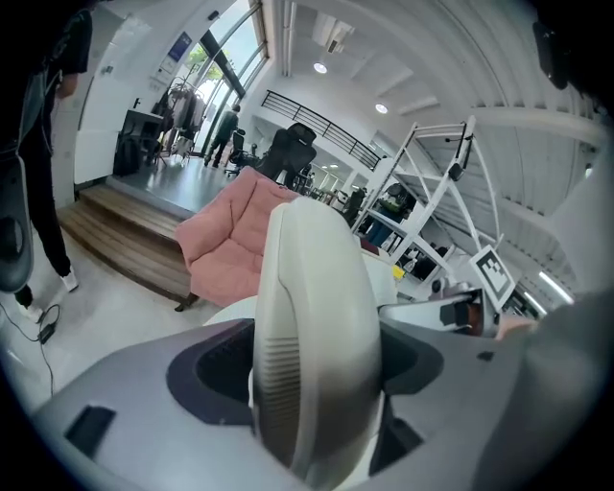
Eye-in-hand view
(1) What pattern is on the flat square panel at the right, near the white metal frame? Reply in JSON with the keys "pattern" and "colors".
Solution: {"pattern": "blocky squares, like a printed marker", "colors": ["black", "white"]}
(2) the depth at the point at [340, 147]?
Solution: 5.71 m.
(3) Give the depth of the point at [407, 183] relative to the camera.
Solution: 1.16 m.
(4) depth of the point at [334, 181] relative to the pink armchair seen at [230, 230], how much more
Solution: 5.51 m.
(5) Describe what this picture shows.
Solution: A wide fisheye view from a gripper holding a smooth, pale object with ridges on its side, in a bright room with a pink padded chair, wooden steps, a white metal frame and a few people in the background.
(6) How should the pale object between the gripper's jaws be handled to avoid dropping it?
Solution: Keep a firm, even grip on both sides.
